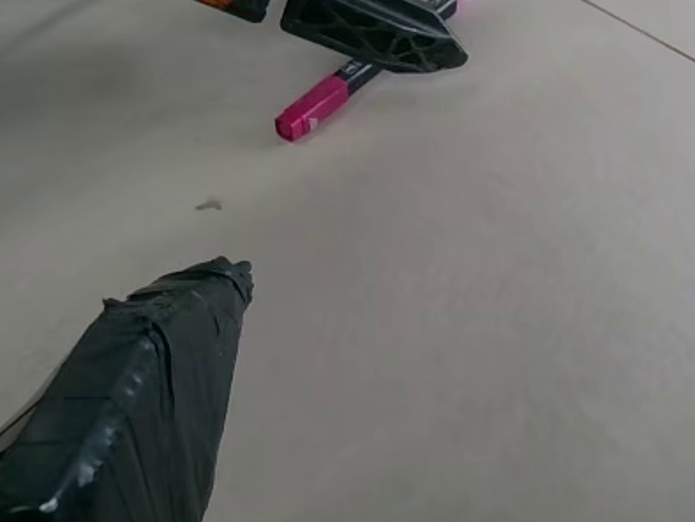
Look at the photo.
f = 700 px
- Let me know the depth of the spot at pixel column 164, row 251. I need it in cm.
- 22.3 centimeters.
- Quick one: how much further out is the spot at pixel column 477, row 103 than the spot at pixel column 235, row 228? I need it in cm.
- 3.6 centimeters.
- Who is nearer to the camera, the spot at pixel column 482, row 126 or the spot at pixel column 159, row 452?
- The spot at pixel column 159, row 452.
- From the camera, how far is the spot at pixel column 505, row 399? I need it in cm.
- 18.2 centimeters.
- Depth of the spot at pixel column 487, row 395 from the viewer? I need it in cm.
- 18.4 centimeters.
